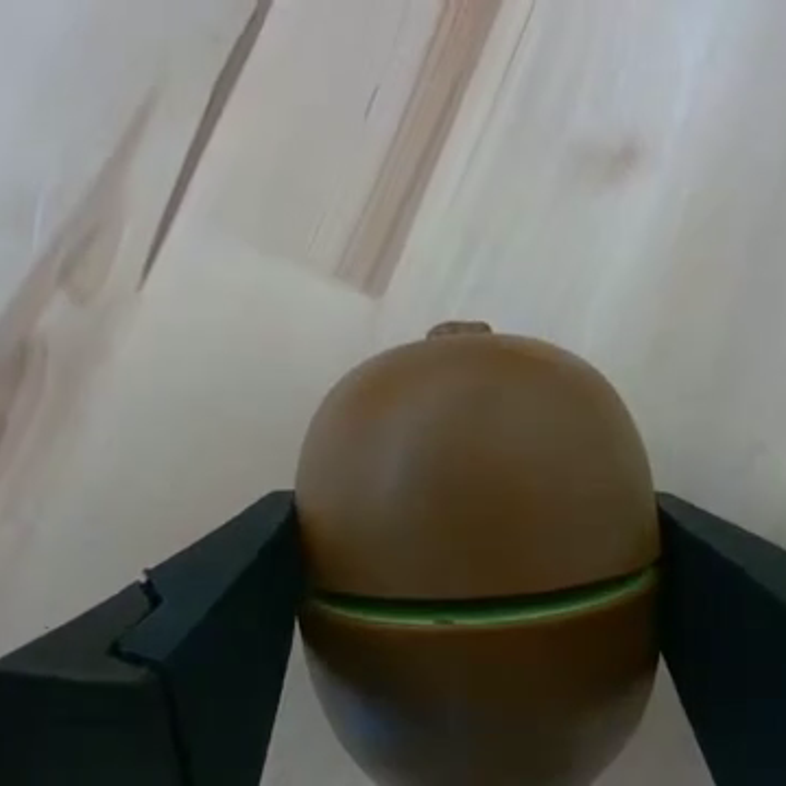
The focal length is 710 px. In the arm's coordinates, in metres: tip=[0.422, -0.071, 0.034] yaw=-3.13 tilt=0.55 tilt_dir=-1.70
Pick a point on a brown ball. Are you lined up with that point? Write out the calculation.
Brown ball: pixel (477, 490)
Spot straight below the gripper: (468, 522)
Gap right in the picture ~ -0.002 m
Gap up in the picture ~ 0.003 m
Picture right, in the arm's axes = (cos(yaw), sin(yaw)) = (cos(-3.13), sin(-3.13)) = (-1.000, -0.012)
Picture up, in the arm's axes = (-sin(yaw), cos(yaw)) = (0.012, -1.000)
Move = gap right * picture right + gap up * picture up = -0.002 * (-1.000, -0.012) + 0.003 * (0.012, -1.000) = (0.002, -0.003) m
Target = tip + move = (0.422, -0.071) + (0.002, -0.003) = (0.424, -0.074) m
Length of the move = sqrt(0.002**2 + (-0.003)**2) = 0.004 m
Lined up (within 0.02 m)? 0.004 < 0.02, so yes
